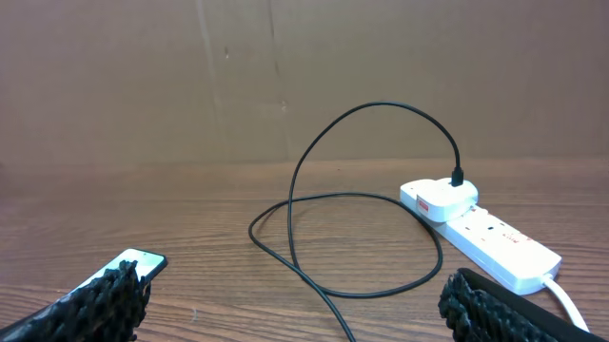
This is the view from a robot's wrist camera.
To reach the phone, the hand has to go left.
The z-distance from the camera to the phone is 15.2 inches.
